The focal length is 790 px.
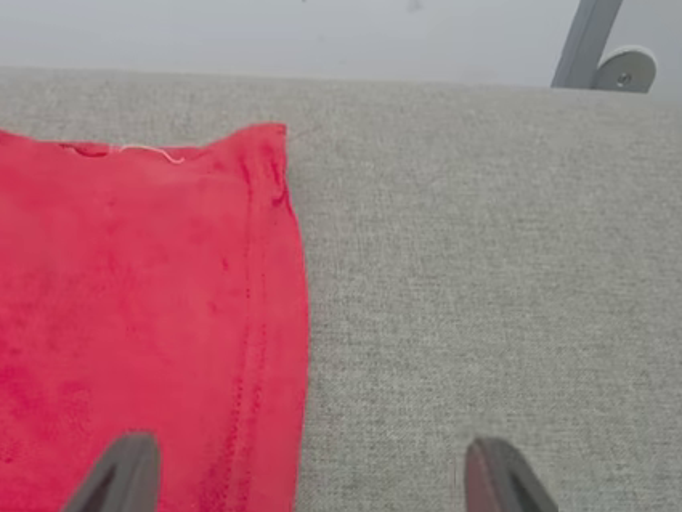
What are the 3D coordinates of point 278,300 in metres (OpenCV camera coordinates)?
(-0.019, 0.014, 0.239)

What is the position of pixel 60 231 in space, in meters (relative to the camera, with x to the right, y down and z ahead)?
(-0.088, -0.007, 0.245)

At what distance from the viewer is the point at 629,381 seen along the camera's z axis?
0.793 ft

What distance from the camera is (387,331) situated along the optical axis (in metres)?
0.242

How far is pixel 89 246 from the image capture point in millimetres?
243

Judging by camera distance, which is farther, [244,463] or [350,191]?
[350,191]

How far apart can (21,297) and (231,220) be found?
0.230 feet

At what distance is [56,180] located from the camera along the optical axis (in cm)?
26.0

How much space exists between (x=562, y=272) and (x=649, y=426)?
62 mm

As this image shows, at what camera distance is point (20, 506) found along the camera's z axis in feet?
0.600

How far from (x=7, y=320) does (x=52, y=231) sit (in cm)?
3.6

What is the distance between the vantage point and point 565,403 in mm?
232

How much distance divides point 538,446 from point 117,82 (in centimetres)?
22.4

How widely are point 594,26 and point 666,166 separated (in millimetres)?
223

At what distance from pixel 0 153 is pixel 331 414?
14.3 centimetres

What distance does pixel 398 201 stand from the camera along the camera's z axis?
288mm

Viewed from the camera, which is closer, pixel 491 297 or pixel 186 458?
pixel 186 458

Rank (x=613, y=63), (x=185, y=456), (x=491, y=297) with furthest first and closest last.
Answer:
(x=613, y=63) > (x=491, y=297) > (x=185, y=456)

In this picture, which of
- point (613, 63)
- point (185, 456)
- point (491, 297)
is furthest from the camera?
point (613, 63)

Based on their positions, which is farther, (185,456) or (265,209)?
(265,209)

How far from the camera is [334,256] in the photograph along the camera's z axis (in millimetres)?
262

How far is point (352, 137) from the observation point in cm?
31.6

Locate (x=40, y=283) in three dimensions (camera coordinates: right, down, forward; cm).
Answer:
(-8.9, 0.8, 23.0)
